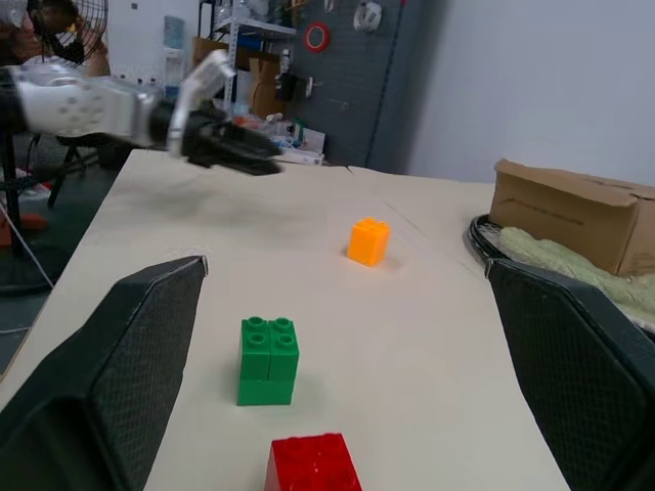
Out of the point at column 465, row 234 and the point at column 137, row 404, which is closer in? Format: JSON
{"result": "point at column 137, row 404"}
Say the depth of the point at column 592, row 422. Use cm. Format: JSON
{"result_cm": 6.3}
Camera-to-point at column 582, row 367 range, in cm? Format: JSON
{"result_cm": 6.5}
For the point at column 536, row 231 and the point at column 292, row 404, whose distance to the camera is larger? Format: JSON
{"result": "point at column 536, row 231"}
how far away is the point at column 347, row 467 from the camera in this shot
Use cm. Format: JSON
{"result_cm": 14.7}
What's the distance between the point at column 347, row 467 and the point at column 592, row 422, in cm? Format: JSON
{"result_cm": 10.5}
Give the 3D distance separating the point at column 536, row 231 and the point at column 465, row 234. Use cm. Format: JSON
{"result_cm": 9.1}
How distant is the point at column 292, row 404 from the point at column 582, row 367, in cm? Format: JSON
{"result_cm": 18.8}
